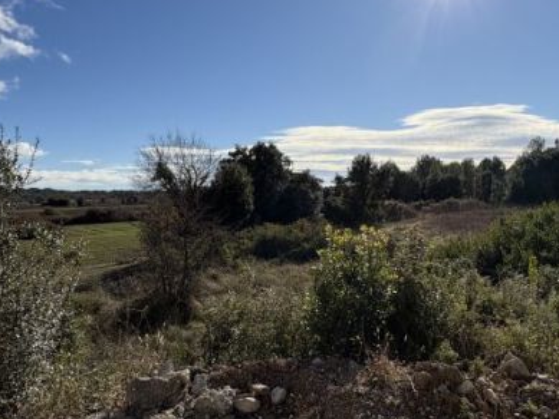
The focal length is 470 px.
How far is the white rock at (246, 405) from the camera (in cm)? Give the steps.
Edges: (232, 404), (260, 404)
Physical span ≈ 18.3 cm
Span in the image = 260 − 232 = 28 px
Distance from the camera = focal length × physical span / span in the image = 470 × 18.3 / 28 = 307.2 cm
